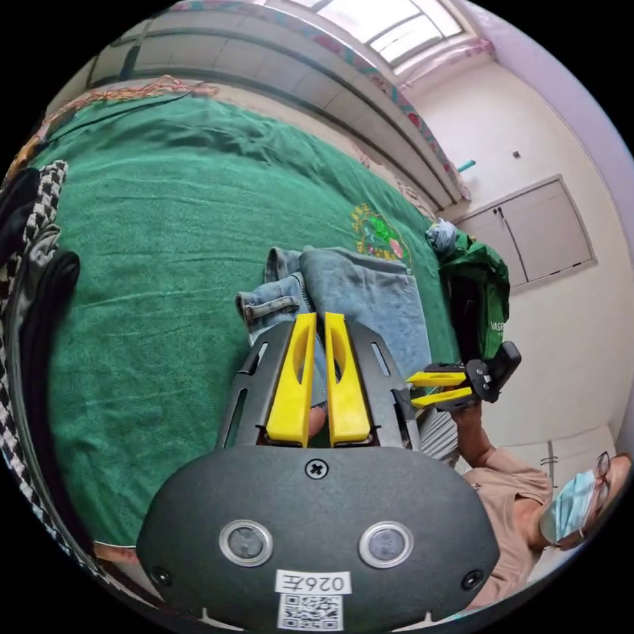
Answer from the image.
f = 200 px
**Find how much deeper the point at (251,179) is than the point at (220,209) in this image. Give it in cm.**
6.4

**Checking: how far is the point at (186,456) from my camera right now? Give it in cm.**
19.9

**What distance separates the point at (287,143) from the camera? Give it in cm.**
47.6

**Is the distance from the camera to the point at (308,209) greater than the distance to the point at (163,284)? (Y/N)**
Y

